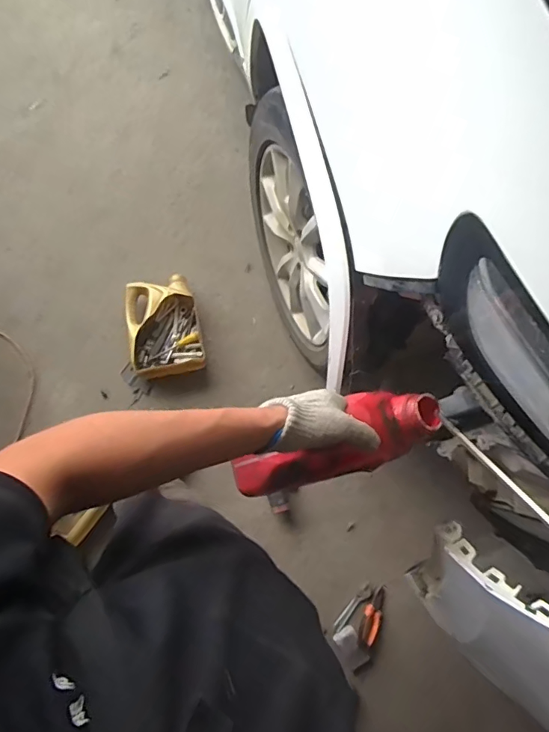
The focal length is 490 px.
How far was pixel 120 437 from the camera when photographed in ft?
1.35

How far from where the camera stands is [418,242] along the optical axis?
0.68 meters

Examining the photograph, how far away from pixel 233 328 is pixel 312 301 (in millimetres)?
378

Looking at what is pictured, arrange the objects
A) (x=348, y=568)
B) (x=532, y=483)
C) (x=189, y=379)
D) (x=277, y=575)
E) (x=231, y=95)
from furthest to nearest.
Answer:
(x=231, y=95), (x=189, y=379), (x=348, y=568), (x=532, y=483), (x=277, y=575)

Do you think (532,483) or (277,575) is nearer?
(277,575)

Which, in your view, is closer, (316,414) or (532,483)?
(316,414)

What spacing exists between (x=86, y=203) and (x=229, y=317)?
0.62 metres

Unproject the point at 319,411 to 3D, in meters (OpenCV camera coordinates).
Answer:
(0.048, 0.048, 0.516)

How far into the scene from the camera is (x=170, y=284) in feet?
4.72

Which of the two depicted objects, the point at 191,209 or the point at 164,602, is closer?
the point at 164,602

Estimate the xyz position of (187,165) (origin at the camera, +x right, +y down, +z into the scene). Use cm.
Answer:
(-29.5, -67.8, 164.3)

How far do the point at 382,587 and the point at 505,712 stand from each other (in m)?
0.38

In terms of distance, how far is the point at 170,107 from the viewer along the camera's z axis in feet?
5.53

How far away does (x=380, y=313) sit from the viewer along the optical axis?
849mm

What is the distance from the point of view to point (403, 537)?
1.35 meters

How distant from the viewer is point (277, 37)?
2.692 feet

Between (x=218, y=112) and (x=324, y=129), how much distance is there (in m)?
1.10

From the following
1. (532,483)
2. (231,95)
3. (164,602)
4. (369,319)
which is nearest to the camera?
(164,602)

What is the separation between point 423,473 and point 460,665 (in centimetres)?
49.2

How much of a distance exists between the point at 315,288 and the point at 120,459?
0.82 meters

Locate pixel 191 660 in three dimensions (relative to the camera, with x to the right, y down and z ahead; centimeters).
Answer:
(-5.0, 17.7, 29.2)

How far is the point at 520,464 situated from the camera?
26.35 inches

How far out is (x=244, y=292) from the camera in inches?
59.65
